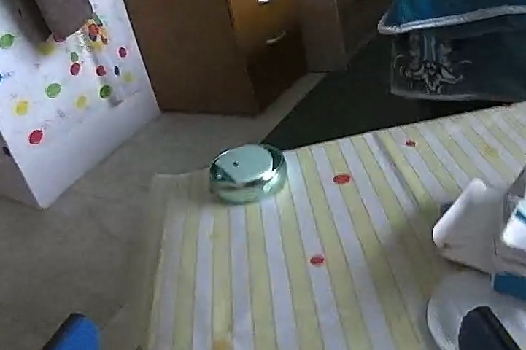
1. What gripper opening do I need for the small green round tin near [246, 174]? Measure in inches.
2.7 inches
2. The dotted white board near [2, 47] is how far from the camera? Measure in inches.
41.3 inches
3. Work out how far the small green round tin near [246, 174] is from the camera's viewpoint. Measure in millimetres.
375 millimetres
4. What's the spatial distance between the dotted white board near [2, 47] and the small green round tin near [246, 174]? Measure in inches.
42.8 inches
